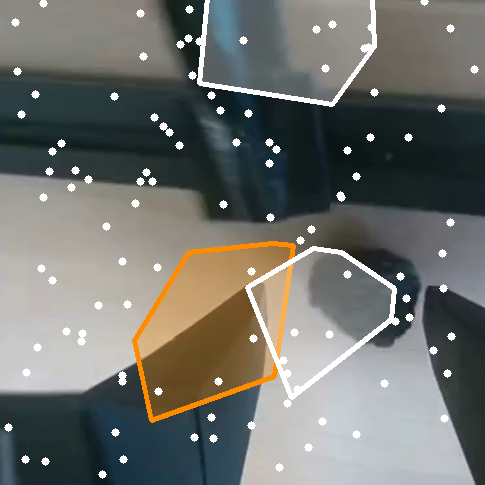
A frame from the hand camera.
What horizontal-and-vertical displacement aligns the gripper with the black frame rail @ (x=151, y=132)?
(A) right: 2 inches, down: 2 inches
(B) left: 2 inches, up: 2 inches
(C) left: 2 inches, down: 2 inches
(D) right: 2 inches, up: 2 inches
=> (B)
